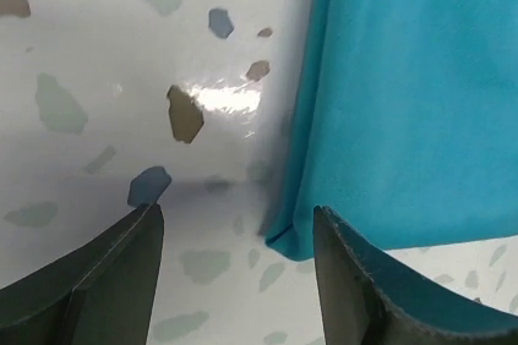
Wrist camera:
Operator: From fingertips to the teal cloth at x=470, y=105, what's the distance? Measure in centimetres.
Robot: 10.6
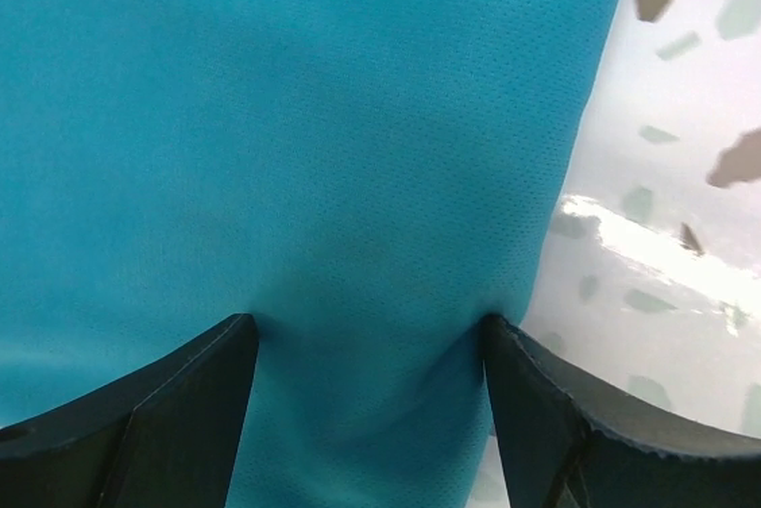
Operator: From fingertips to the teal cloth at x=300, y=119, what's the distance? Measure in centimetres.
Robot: 6.1
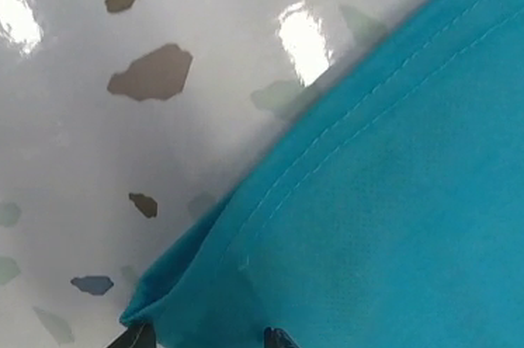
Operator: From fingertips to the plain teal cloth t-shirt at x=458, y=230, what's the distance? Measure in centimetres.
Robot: 7.8
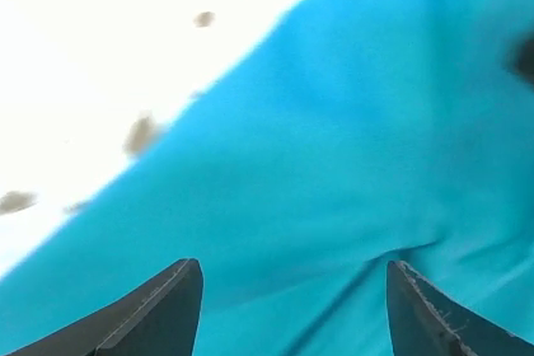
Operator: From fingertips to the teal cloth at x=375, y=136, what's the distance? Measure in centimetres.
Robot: 10.3
